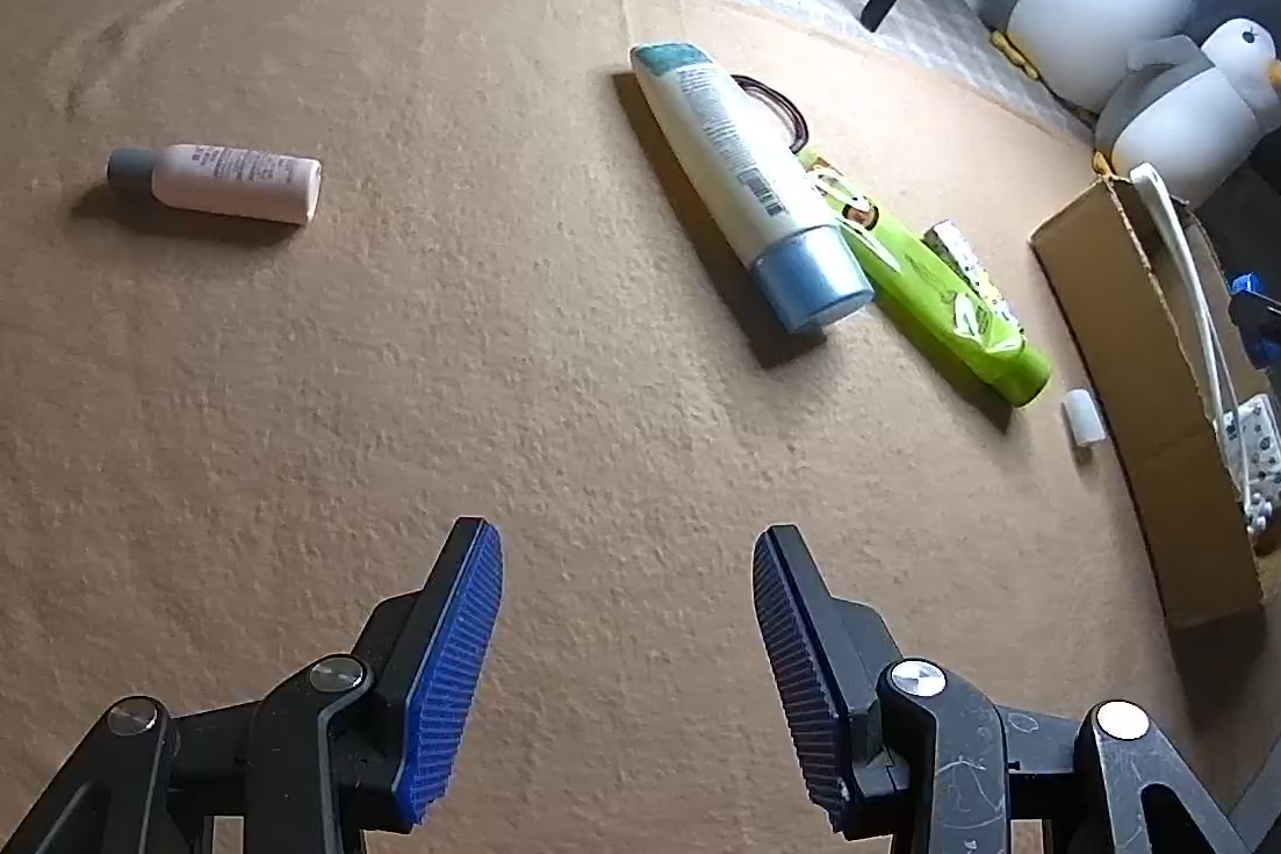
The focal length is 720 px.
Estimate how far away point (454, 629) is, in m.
0.098
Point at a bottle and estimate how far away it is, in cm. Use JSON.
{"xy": [201, 178], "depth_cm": 18.6}
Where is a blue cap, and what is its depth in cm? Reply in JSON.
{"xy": [813, 284], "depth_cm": 25.1}
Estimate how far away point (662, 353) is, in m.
0.243
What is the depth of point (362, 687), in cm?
7.7
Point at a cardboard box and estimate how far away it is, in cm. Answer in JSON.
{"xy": [1110, 273], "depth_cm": 32.8}
